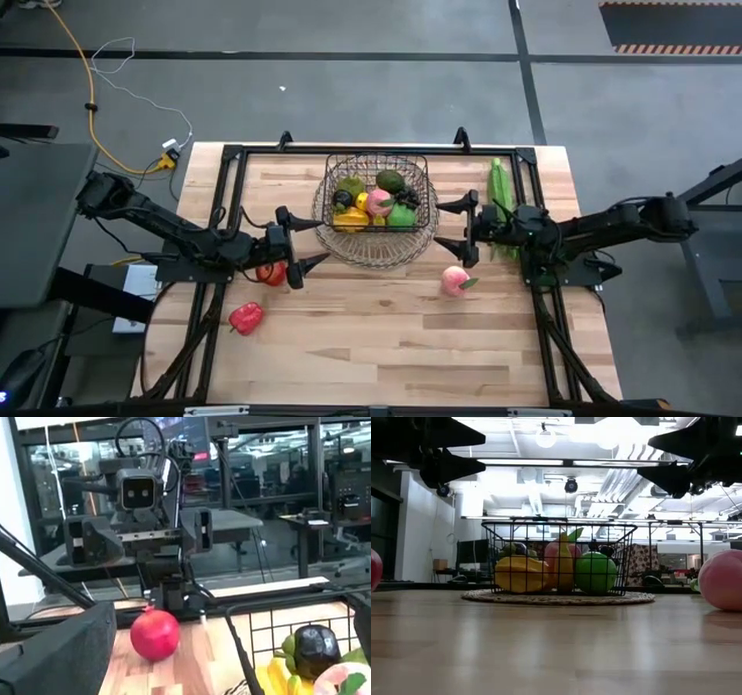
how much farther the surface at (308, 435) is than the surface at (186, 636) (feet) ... 9.3
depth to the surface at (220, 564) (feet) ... 12.0
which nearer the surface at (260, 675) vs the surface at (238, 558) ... surface at (260, 675)
